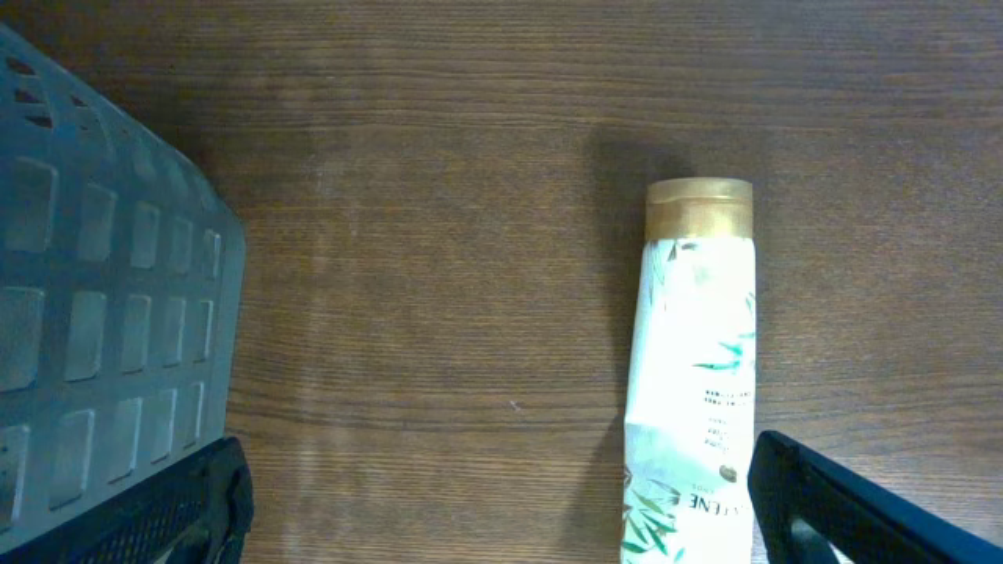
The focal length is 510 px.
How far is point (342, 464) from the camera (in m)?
0.267
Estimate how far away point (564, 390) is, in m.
0.265
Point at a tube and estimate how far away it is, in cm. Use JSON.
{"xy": [691, 392], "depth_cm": 23.9}
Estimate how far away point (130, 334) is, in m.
0.177
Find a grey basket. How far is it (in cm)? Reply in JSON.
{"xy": [123, 235], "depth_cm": 16.9}
